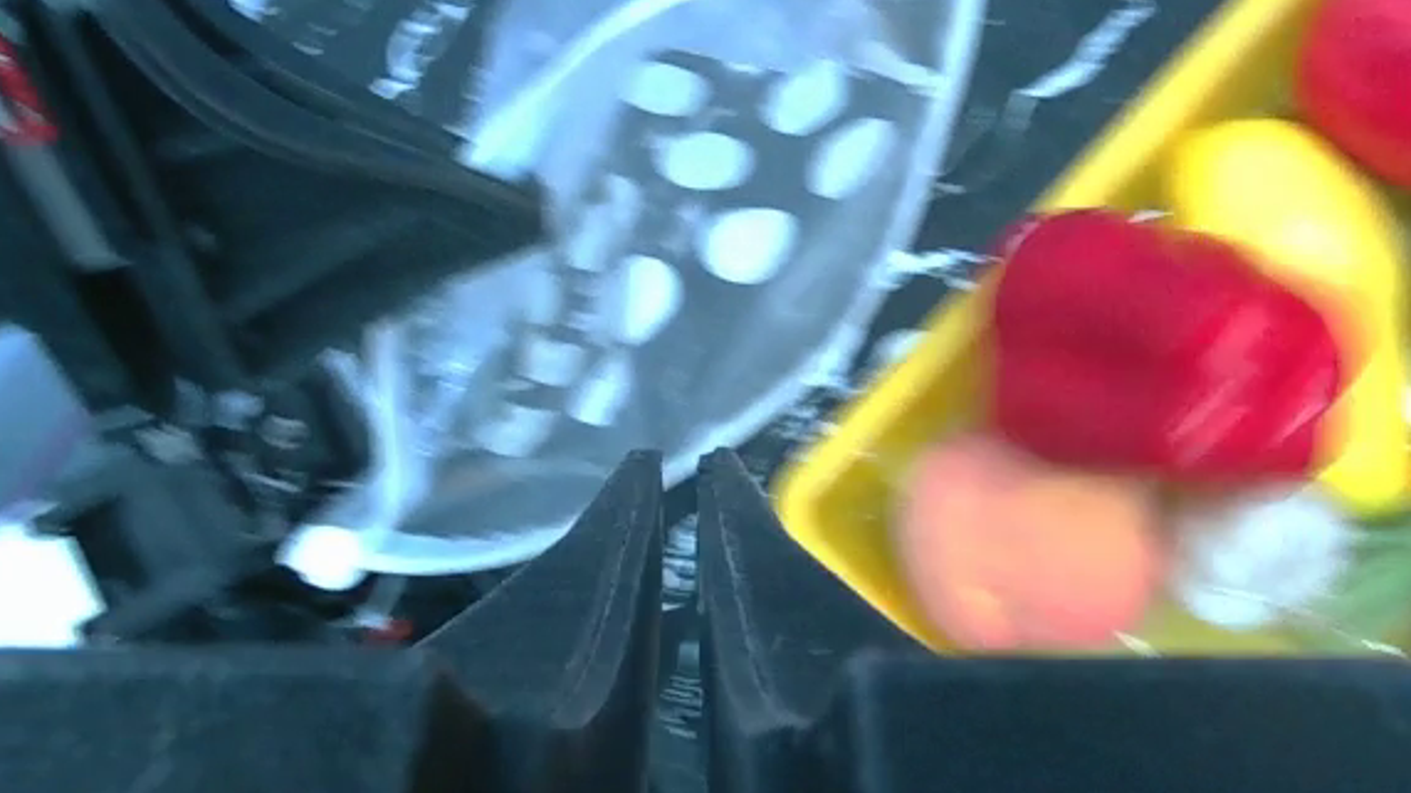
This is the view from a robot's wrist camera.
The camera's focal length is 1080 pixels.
the glossy red toy pepper seen at (x=1165, y=359) width, estimated ... 5.8 cm
the glossy red toy pepper seen at (x=1165, y=359) size along longest axis ... 8.4 cm
distance camera to the glossy red toy pepper seen at (x=1165, y=359) ... 24.5 cm
